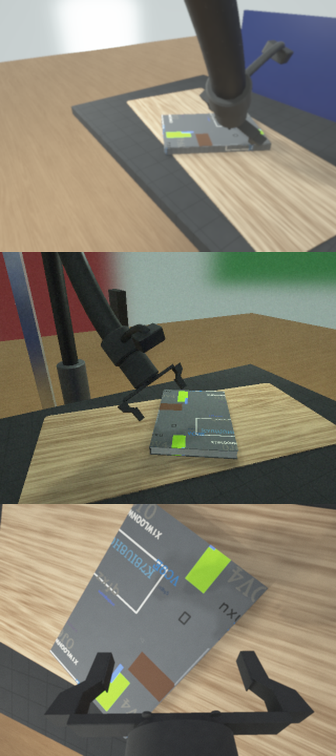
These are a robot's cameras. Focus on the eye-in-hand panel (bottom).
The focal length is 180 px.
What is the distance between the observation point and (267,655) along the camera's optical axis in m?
0.173

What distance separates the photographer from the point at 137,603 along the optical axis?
0.195 m

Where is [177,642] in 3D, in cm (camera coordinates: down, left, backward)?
(1.3, -0.9, -18.4)

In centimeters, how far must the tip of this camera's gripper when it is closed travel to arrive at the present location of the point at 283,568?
12.2

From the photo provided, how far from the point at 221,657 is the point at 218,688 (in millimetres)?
34

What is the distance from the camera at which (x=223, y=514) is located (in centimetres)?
17.3

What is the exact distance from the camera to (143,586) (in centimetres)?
19.1

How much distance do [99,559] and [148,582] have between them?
8.4 cm

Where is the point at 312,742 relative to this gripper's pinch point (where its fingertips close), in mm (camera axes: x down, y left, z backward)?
(81, -124, -23)

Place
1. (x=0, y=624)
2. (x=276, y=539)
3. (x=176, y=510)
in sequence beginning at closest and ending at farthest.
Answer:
1. (x=276, y=539)
2. (x=176, y=510)
3. (x=0, y=624)

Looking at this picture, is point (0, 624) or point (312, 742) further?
point (0, 624)

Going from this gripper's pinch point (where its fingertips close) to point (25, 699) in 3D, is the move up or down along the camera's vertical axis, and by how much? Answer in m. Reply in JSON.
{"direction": "down", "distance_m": 0.096}

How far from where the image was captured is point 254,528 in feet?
0.544

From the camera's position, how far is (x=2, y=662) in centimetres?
32.1

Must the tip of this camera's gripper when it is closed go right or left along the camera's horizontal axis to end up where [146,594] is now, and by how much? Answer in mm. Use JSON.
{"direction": "left", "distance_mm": 29}

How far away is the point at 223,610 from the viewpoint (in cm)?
16.6

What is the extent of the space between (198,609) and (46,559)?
0.229m

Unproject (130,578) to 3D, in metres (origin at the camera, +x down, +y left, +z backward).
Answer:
(-0.054, 0.039, -0.195)

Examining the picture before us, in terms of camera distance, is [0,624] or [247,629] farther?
[0,624]

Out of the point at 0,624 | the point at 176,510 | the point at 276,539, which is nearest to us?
the point at 276,539

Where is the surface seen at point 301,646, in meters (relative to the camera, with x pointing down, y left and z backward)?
(0.014, -0.117, -0.162)

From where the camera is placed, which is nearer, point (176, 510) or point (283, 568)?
point (283, 568)

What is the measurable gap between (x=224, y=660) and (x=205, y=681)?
1.21 inches

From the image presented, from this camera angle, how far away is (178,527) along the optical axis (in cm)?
17.2

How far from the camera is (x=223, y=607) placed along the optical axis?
0.543ft

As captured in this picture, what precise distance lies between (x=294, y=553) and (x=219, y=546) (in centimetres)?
6.4

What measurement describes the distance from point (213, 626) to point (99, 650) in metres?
0.135
